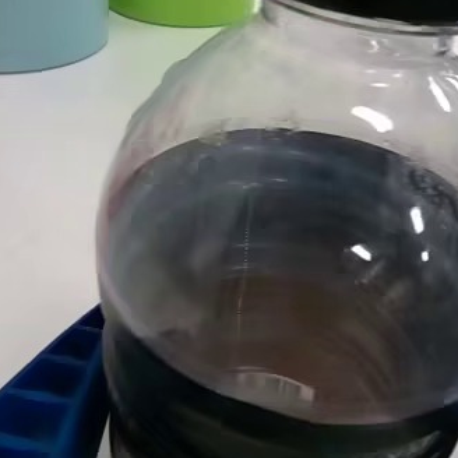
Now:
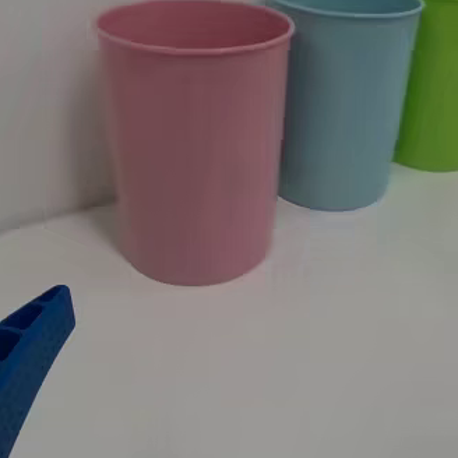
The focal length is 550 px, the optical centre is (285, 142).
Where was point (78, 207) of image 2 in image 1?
out of view
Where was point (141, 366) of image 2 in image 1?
out of view
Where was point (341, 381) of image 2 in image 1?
out of view
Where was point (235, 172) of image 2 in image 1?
out of view
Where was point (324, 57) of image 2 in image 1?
out of view
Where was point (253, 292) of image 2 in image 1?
out of view
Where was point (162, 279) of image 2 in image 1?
out of view
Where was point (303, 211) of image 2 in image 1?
out of view
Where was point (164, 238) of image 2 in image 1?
out of view
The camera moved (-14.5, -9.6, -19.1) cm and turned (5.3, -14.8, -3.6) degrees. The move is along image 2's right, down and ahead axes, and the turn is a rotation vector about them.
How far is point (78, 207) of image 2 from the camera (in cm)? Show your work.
In image 1: out of view, so can't triangulate
Depth ≈ 59.2 cm
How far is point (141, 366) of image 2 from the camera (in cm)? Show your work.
In image 1: out of view, so can't triangulate
Depth ≈ 41.5 cm
